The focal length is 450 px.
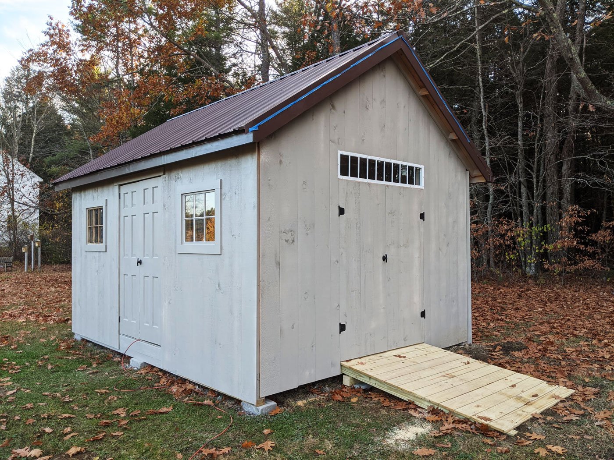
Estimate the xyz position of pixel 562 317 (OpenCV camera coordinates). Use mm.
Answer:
(5205, 1791, 9234)

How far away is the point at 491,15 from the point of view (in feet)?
44.7

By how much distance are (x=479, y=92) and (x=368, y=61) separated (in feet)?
34.1

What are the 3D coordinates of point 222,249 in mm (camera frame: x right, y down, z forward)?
(-895, 212, 4805)

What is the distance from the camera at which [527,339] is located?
7.55 m

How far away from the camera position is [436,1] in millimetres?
13039

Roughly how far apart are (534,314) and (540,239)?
17.3ft

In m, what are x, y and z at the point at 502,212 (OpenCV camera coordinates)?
(6.44, -0.57, 14.95)

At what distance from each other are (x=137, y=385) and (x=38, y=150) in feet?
80.2

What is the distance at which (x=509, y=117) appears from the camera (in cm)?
1559

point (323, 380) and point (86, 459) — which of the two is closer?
point (86, 459)

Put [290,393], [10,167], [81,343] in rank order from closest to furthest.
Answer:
[290,393] → [81,343] → [10,167]

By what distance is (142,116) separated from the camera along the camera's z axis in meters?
16.8

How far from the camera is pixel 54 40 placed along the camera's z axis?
17.6 m

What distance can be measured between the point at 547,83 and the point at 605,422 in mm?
12407

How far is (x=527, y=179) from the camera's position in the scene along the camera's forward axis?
649 inches

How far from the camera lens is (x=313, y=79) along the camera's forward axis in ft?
16.9

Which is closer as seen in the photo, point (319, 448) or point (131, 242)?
point (319, 448)

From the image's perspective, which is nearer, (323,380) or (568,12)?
(323,380)

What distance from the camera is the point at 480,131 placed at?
610 inches

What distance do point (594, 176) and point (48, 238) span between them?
71.0 feet

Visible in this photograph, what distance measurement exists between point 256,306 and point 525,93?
47.9 feet

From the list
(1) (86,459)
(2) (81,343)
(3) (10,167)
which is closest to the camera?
(1) (86,459)
